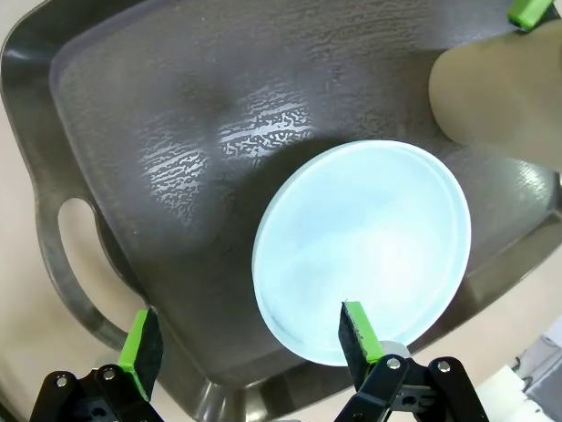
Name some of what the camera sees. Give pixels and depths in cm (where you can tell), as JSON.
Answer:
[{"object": "tray", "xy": [170, 114], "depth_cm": 16.1}, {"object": "bowl", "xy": [362, 242]}]

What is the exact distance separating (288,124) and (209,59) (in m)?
0.055

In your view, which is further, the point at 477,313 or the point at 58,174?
the point at 477,313

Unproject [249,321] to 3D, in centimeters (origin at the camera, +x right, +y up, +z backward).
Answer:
(-2.0, -7.0, -20.2)

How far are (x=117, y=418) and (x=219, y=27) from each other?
0.579ft

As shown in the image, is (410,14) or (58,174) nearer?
(58,174)

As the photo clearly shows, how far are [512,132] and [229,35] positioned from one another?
0.153 metres

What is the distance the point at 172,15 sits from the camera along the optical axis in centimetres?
14.8

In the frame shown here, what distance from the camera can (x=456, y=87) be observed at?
0.525 feet

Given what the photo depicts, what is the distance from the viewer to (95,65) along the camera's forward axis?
0.479ft

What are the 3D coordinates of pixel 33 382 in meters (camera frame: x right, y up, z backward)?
(-0.198, -0.136, -0.185)

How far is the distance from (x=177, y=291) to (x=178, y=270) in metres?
0.014

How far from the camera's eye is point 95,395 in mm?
83

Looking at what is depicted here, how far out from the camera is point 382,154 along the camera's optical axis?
0.452 feet

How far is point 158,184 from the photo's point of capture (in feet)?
0.555

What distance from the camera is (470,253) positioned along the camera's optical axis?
226mm

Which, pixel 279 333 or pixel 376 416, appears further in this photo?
pixel 279 333

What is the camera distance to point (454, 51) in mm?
163
